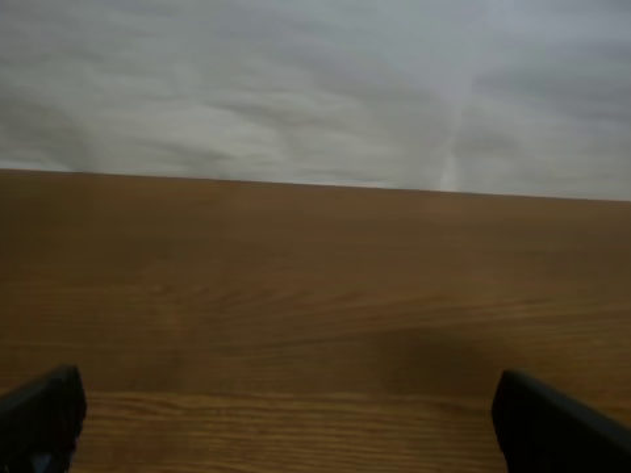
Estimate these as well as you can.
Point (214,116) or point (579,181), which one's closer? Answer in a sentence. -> The nearer to the camera, of point (579,181) and point (214,116), is point (214,116).
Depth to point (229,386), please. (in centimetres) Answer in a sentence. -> In this image, the depth of point (229,386) is roughly 30.4 cm.
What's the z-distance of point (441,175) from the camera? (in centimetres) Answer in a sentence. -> Point (441,175) is at a depth of 64.0 cm.
